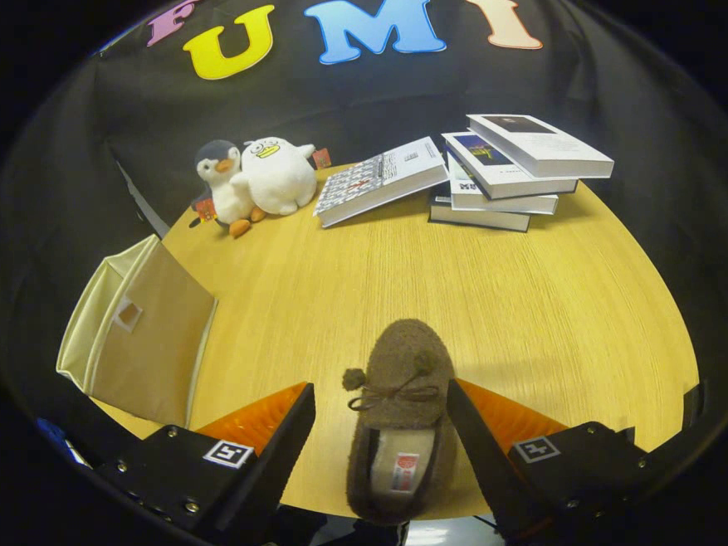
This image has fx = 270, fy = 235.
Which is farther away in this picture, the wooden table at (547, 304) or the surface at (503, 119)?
the surface at (503, 119)

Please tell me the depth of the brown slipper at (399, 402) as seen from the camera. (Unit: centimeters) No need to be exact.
around 20cm

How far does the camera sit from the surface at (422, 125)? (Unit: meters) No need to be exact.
around 0.69m

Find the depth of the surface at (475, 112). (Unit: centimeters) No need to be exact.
around 63cm

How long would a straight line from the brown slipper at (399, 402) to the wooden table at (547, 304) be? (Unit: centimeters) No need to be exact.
around 24cm

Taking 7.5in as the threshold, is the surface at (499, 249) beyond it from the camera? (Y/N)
Y

